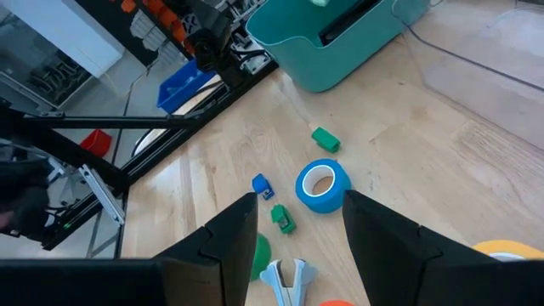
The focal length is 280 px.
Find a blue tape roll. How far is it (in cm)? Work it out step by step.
Location: (324, 203)
Edge pixels: (310, 209), (334, 161)
Apparent span = √((334 − 310)² + (209 − 161)²) = 54 px
True span ≈ 6.4 cm
Depth = focal length × true span ÷ apparent span = 280 × 6.4 ÷ 54 = 33.2 cm
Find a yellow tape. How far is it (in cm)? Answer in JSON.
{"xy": [495, 247], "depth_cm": 20.3}
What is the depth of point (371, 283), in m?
0.083
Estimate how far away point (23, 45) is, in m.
4.159
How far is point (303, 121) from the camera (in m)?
0.443
